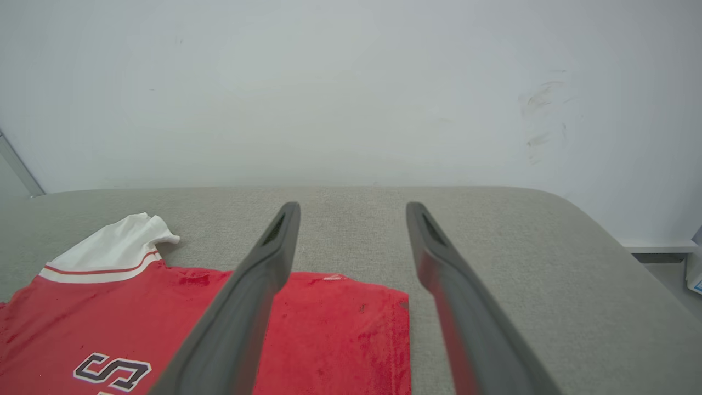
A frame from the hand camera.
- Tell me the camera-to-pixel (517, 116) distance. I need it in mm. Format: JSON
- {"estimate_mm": 555}
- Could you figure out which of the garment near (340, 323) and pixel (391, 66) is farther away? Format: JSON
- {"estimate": "pixel (391, 66)"}
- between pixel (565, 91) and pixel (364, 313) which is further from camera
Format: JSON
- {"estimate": "pixel (565, 91)"}
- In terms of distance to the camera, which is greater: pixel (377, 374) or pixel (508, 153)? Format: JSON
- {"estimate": "pixel (508, 153)"}
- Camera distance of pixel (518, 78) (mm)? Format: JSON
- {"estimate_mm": 519}
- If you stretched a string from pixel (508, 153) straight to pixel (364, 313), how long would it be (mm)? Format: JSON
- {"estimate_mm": 534}
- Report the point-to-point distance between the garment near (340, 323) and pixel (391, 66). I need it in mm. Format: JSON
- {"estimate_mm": 480}
